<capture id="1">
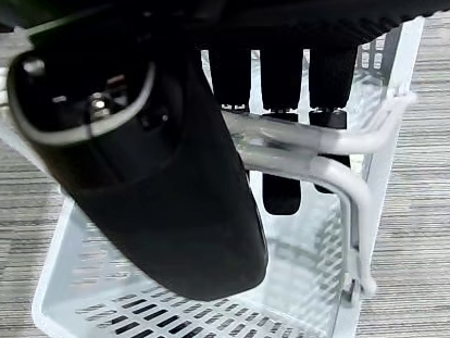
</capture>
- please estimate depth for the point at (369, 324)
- Approximately 22 inches
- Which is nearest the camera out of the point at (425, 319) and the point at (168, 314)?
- The point at (168, 314)
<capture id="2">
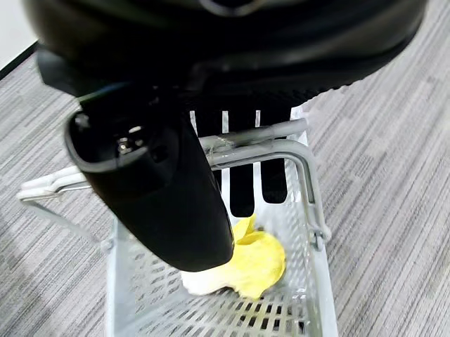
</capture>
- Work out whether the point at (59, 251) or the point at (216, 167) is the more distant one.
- The point at (59, 251)
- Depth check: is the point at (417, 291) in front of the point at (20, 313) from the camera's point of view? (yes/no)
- Yes
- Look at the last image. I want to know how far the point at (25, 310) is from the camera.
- Approximately 29 inches
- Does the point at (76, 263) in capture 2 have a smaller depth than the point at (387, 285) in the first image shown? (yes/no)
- No
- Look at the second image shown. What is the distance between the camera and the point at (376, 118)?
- Approximately 28 inches
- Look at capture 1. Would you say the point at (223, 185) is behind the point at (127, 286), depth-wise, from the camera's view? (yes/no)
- No
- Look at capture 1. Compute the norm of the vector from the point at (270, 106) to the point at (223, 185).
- Approximately 3 inches
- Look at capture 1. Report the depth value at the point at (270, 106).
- Approximately 5 inches
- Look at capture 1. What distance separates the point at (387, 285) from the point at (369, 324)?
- Approximately 3 inches
